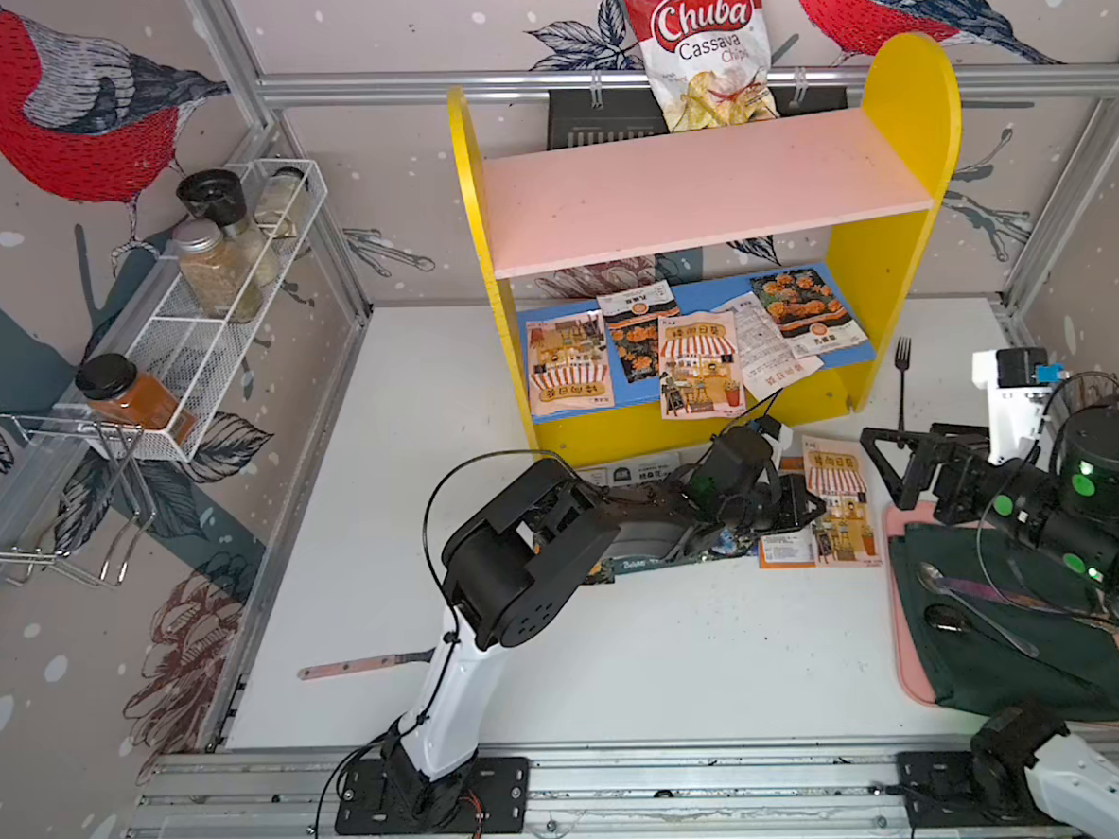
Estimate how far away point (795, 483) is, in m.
0.832
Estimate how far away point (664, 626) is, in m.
0.874
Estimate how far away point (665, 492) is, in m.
0.737
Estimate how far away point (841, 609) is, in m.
0.884
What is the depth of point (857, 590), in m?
0.902
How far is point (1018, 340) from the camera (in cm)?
122.5
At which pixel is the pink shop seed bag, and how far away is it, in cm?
(701, 377), 94.1 cm
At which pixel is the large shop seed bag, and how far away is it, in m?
(570, 355), 0.963 m
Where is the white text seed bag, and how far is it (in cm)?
(769, 367), 94.7 cm
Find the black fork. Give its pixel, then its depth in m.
(903, 346), 1.157 m
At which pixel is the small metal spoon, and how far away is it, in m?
(940, 587), 0.883 m
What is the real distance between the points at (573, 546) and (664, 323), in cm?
50.7
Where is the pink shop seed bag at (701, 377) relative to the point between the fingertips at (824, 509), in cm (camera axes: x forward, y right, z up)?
3.1, -16.1, 17.3
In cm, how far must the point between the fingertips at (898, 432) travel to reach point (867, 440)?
5.2
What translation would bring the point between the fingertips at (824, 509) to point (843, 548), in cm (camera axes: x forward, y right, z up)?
-0.5, 2.4, -5.0
